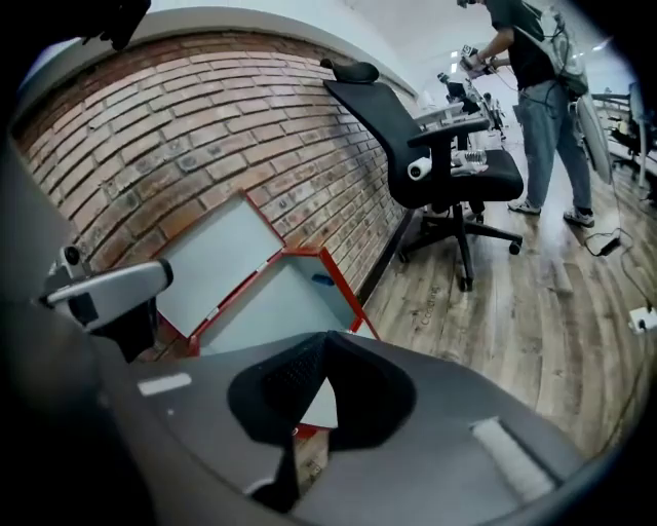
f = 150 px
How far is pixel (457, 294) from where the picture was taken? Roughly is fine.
22 inches
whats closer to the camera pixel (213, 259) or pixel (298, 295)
pixel (213, 259)
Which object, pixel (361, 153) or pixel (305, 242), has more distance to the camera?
pixel (361, 153)
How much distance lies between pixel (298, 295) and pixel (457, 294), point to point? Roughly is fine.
27 inches
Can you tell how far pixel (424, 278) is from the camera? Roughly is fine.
29 inches
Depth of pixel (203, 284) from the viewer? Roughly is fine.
12 inches
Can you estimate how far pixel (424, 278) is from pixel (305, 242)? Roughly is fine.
25 inches
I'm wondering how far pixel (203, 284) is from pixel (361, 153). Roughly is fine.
37 inches
